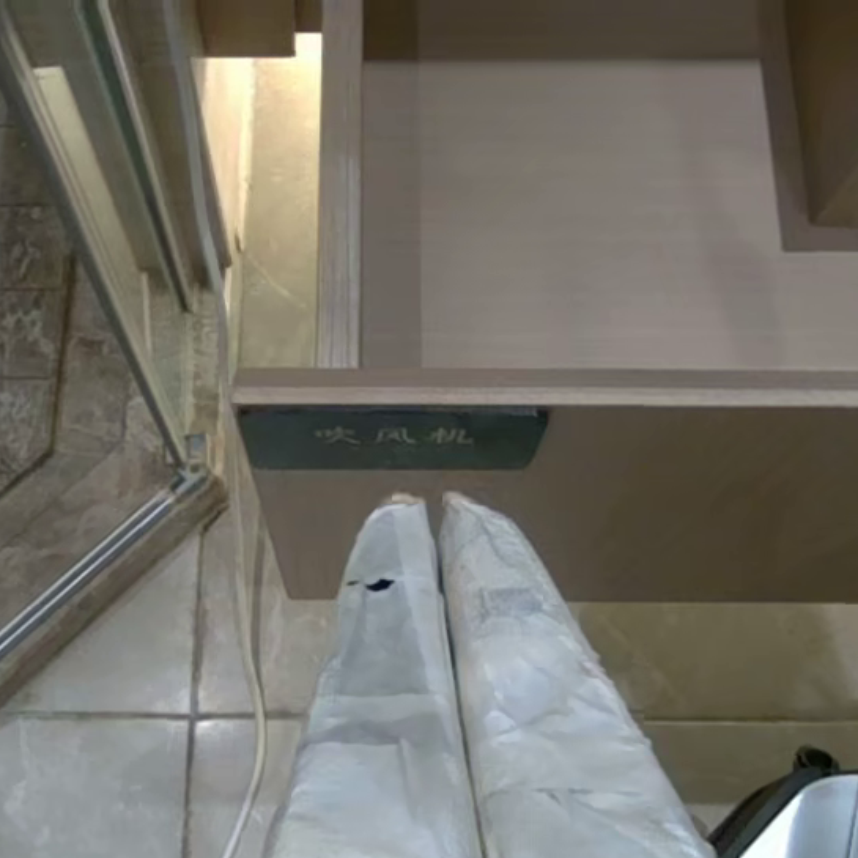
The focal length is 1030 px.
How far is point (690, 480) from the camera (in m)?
0.35
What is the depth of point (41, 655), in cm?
70.0
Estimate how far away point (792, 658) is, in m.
0.72
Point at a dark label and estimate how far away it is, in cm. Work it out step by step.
Pixel: (296, 435)
Edges: (244, 438), (542, 438)
Size in the image = 542 - 244 = 298 px
Actual size ≈ 9.1 cm
Depth = focal length × actual size / size in the image = 1030 × 9.1 / 298 = 31.5 cm
